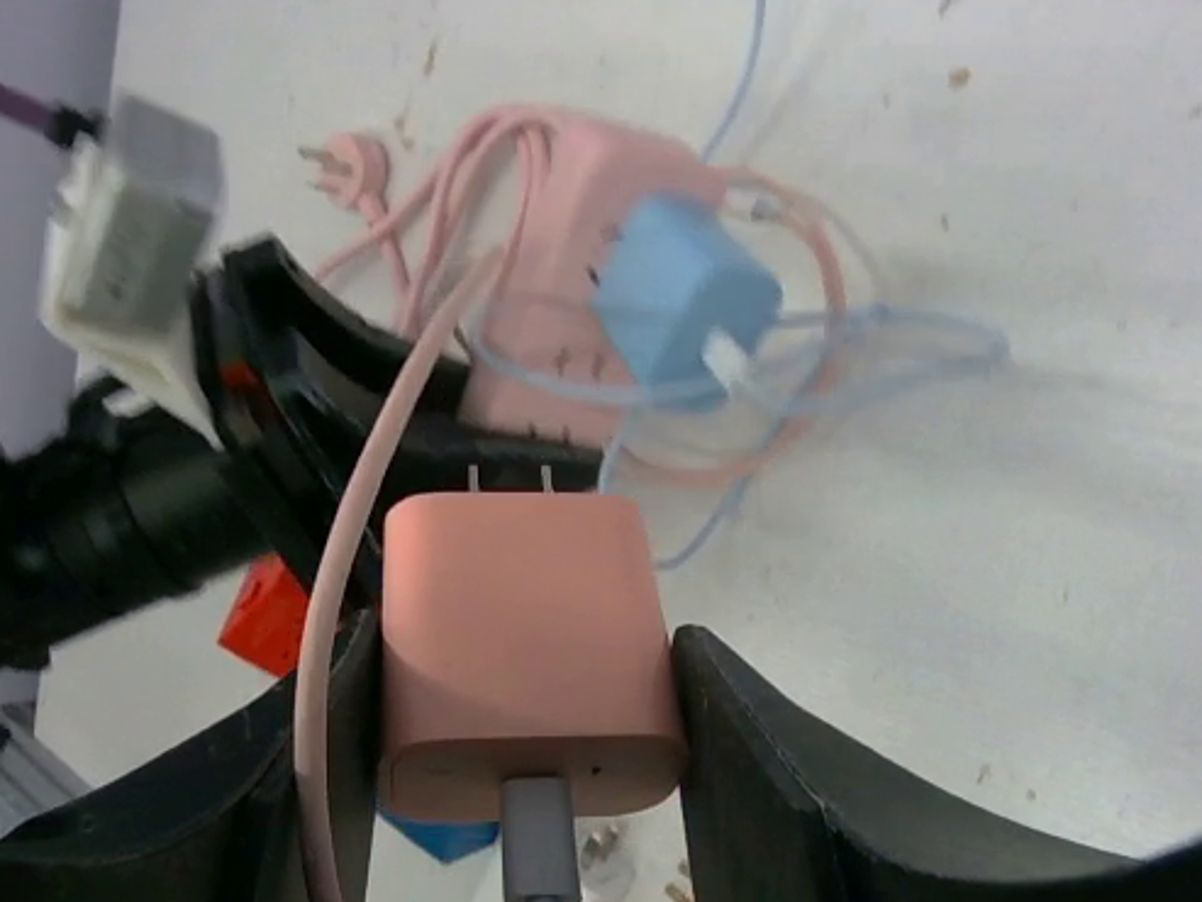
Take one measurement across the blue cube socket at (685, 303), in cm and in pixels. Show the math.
True size: about 4.7 cm
Opposite edges: (610, 254), (755, 349)
Size in the image = sqrt((755 - 610)^2 + (349 - 254)^2) = 173 px
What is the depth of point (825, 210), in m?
0.35
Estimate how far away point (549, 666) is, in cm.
12.7
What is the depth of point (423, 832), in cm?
39.6
